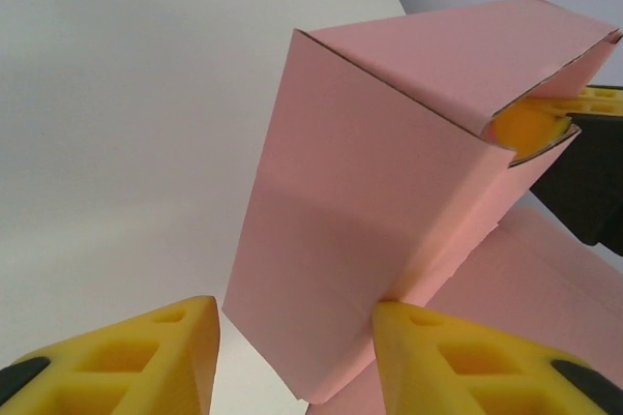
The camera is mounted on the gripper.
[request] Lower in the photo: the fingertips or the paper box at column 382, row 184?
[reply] The fingertips
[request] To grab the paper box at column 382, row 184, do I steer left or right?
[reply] Right
